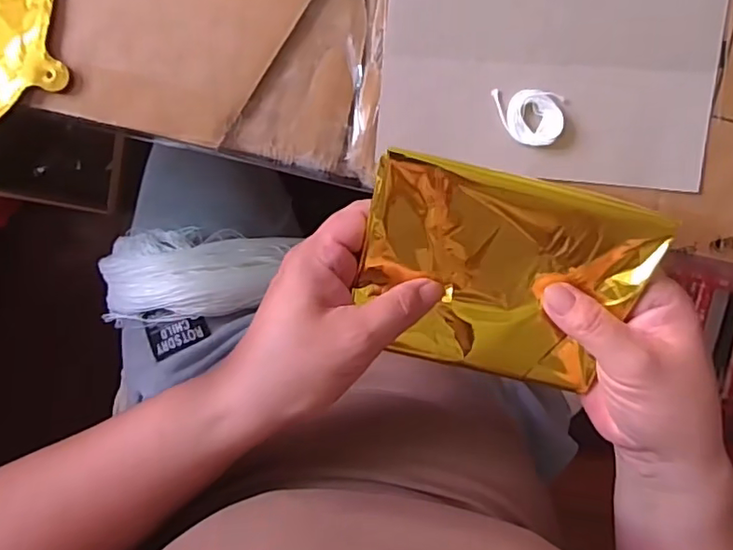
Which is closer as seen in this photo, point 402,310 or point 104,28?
point 402,310

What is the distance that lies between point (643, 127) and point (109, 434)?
0.341m

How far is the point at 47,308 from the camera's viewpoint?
1.340 metres

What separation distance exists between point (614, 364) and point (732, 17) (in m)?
0.216

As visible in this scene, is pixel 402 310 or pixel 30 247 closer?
pixel 402 310

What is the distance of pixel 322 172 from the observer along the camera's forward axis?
13.14 inches

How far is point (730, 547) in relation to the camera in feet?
1.013

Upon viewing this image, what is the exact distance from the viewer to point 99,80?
31.3 centimetres

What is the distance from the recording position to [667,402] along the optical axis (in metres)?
0.280

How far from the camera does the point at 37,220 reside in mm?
1279

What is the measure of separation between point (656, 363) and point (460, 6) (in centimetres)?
21.4

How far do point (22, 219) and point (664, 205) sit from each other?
4.182ft

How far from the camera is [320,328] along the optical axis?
0.267m

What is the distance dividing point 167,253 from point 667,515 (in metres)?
0.397

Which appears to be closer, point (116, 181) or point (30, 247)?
point (116, 181)

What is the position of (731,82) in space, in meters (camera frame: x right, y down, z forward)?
(0.213, -0.113, 0.340)

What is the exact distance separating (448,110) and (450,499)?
221 mm

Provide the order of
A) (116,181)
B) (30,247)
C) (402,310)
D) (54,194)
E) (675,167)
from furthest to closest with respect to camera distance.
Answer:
(30,247) > (54,194) > (116,181) > (675,167) > (402,310)

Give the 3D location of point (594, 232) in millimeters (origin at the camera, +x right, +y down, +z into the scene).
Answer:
(114, -21, 291)

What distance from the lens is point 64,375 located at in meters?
1.406

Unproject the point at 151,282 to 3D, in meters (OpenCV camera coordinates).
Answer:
(-0.173, 0.006, 0.467)

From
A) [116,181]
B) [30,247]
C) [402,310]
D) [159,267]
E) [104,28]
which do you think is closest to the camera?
[402,310]

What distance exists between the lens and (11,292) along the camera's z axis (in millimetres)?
1237
